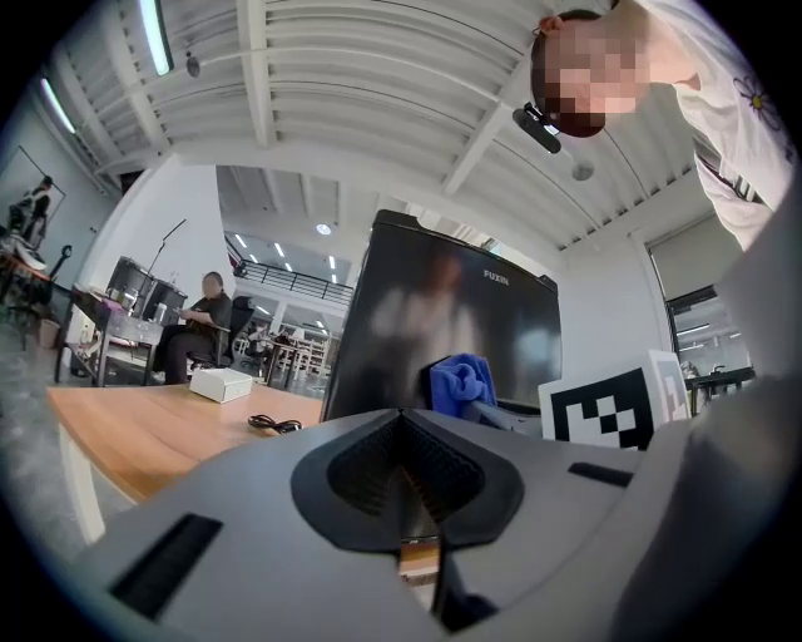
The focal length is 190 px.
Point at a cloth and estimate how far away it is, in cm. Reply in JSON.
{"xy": [463, 379], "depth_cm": 19.9}
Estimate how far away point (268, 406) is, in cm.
64.9
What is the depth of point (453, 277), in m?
0.267
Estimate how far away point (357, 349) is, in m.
0.214
